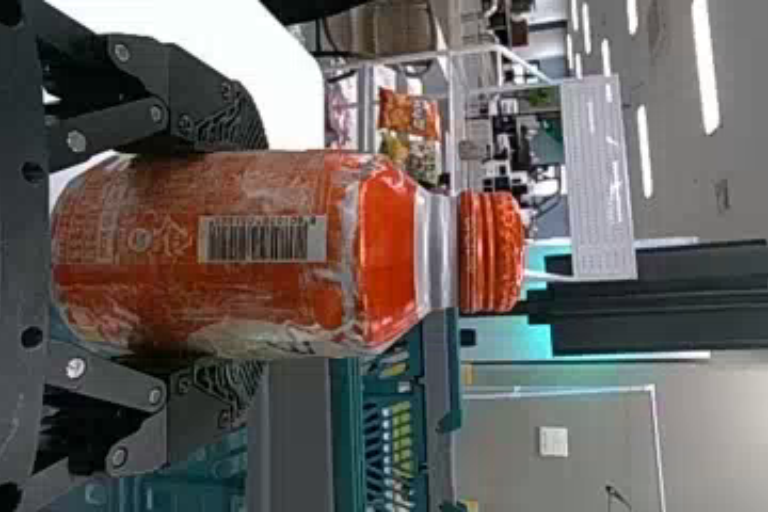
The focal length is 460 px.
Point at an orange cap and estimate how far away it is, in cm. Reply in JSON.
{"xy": [491, 252], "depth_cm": 14.2}
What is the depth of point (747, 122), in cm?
338.3
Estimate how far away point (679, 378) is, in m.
2.019
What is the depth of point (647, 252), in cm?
153.2
